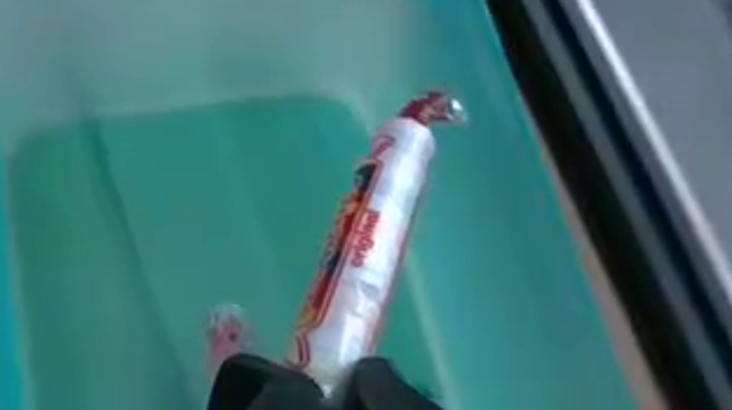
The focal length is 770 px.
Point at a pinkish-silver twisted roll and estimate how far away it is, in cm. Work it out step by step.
Location: (374, 228)
Edges: (337, 224), (405, 250)
Size in the image = √((405 - 337)² + (250 - 224)²) = 73 px
Real size ≈ 1.1 cm
Distance = focal length · real size / size in the image = 770 · 1.1 / 73 = 11.6 cm
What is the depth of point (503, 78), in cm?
17.9
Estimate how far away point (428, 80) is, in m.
0.208
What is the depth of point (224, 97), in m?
0.228
